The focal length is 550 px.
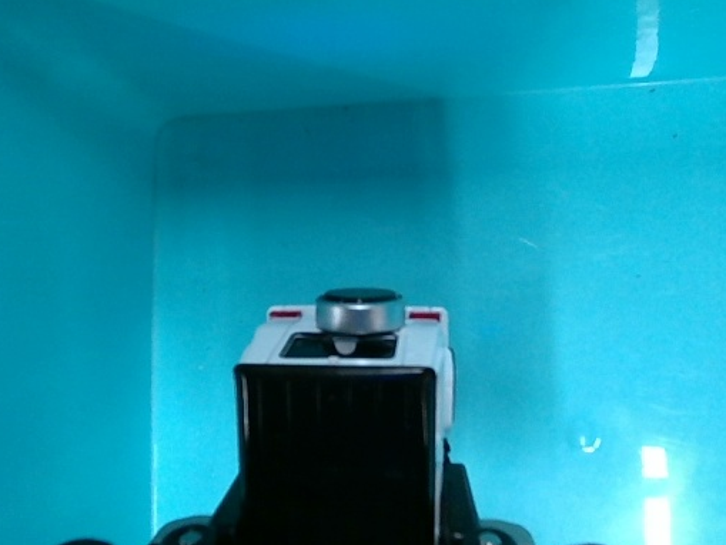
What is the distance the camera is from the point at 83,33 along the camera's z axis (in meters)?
0.167

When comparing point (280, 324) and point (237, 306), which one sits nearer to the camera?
point (280, 324)

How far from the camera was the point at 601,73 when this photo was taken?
0.580ft

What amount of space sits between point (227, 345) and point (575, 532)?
13.8 centimetres

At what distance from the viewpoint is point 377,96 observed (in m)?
0.197

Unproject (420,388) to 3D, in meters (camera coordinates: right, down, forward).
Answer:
(0.012, 0.024, 0.112)

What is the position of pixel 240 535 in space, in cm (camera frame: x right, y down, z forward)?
(-2.7, 5.8, 12.1)

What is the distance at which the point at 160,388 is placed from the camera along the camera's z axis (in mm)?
213

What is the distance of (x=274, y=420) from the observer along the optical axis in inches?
4.60

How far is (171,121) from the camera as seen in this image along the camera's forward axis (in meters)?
0.219

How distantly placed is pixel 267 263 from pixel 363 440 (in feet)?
0.339

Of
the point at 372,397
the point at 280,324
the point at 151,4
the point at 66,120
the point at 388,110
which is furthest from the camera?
the point at 388,110

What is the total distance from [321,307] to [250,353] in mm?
19

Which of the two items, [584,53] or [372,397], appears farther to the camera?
[584,53]

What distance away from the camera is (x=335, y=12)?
0.156 metres

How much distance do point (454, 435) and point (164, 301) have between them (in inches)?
4.70

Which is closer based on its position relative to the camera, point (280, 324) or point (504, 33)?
point (280, 324)

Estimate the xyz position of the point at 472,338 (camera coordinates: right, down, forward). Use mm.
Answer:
(38, 23, 186)

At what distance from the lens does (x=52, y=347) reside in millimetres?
171

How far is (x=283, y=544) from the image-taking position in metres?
0.116

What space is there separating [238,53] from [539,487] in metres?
0.171

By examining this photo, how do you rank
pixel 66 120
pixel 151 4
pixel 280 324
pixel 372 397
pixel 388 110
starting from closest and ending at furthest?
1. pixel 372 397
2. pixel 280 324
3. pixel 151 4
4. pixel 66 120
5. pixel 388 110

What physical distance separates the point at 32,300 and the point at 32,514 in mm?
63
